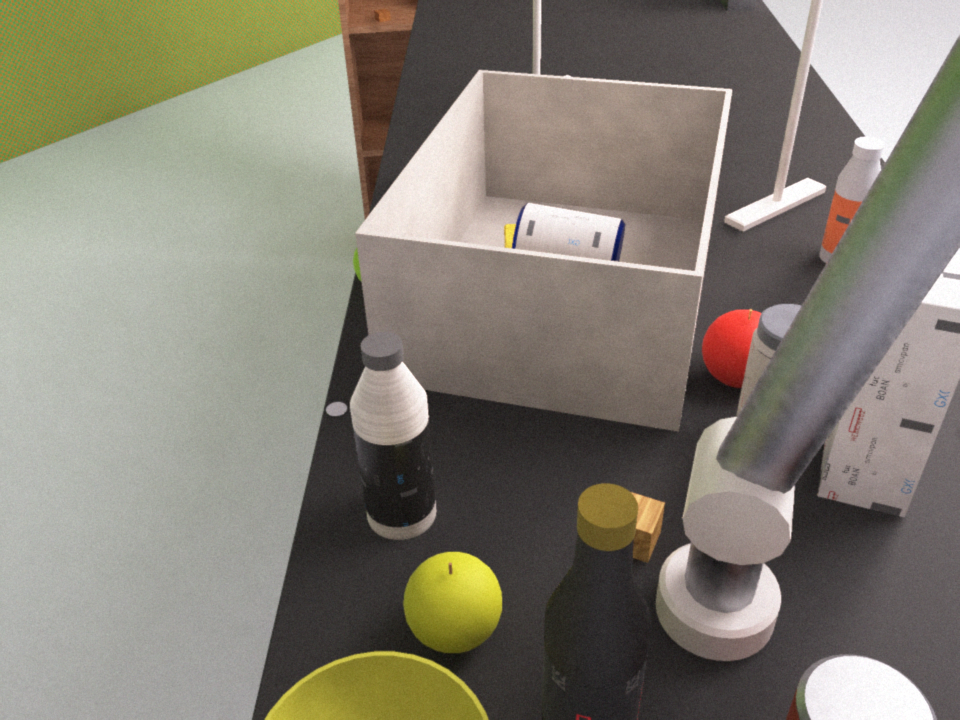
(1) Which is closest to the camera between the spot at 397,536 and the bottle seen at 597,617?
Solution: bottle seen at 597,617
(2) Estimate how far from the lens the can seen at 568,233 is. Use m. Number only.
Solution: 0.922
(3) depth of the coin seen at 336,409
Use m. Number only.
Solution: 0.857
